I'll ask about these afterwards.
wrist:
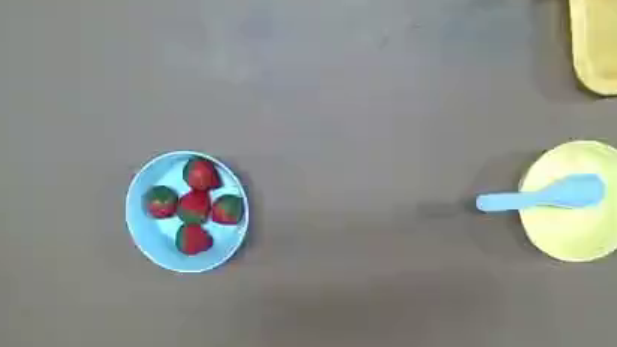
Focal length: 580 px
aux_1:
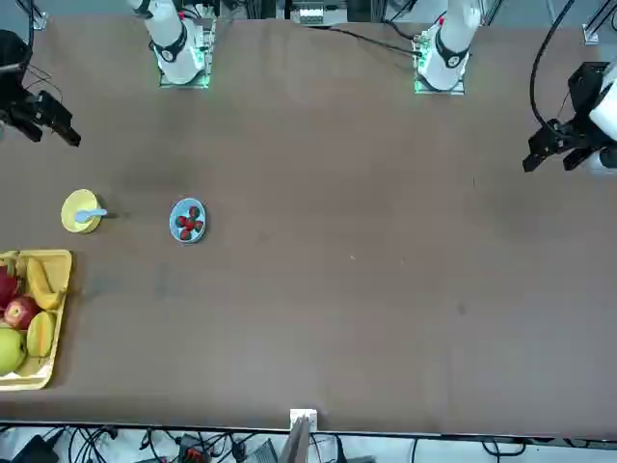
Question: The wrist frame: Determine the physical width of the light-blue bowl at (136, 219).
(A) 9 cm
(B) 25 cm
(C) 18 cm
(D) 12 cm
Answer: (D) 12 cm

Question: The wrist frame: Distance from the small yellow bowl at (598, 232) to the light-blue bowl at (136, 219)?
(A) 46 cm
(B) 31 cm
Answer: (A) 46 cm

